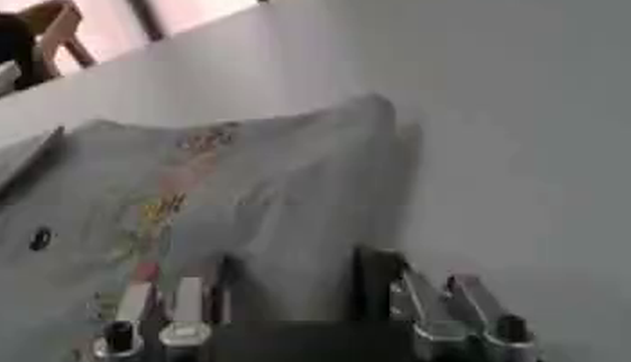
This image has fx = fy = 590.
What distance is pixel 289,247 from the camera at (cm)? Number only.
22.4
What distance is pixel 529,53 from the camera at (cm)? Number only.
30.6
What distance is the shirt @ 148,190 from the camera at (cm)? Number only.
31.8
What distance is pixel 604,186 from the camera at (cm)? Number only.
21.4
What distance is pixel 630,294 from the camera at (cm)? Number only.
17.7
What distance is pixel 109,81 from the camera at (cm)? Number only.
57.0
